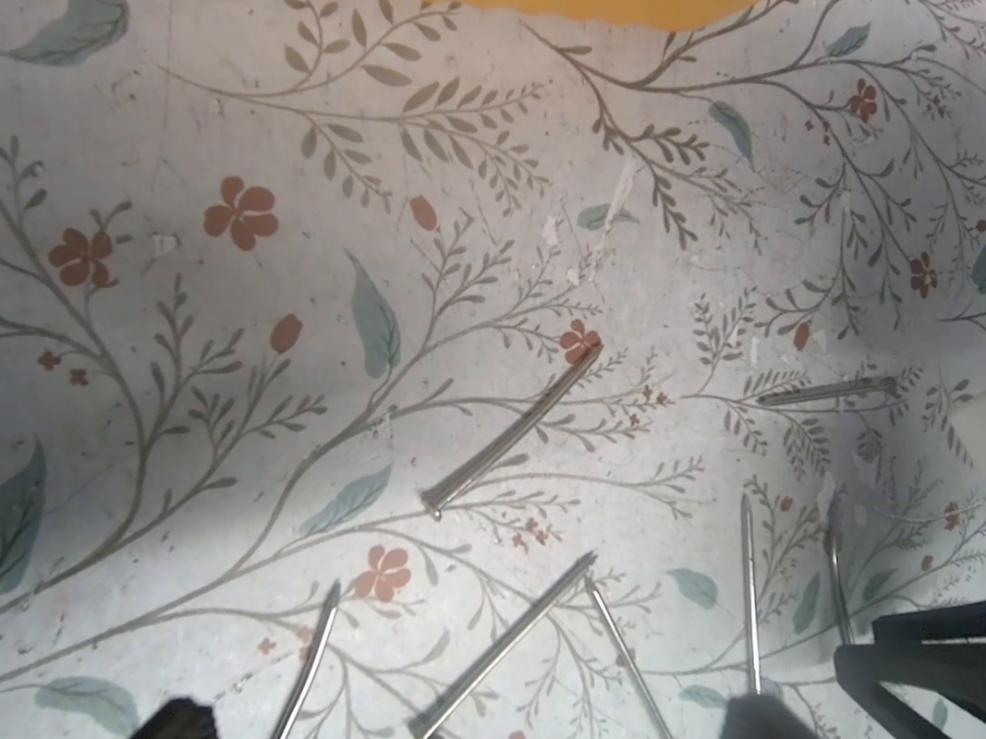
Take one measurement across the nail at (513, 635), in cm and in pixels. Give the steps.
Actual span ≈ 7.2 cm
Edges: (414, 735), (594, 555)
Span in the image = sqrt((594 - 414)^2 + (735 - 555)^2) = 255 px
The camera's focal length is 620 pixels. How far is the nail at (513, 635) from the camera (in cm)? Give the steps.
Depth = focal length * actual span / span in the image = 620 * 7.2 / 255 = 17.5 cm
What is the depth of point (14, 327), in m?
0.134
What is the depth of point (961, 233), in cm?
27.5
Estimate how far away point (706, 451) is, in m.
0.218
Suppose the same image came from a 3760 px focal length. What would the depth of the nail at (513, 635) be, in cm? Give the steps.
Depth = focal length * actual span / span in the image = 3760 * 7.2 / 255 = 106.2 cm
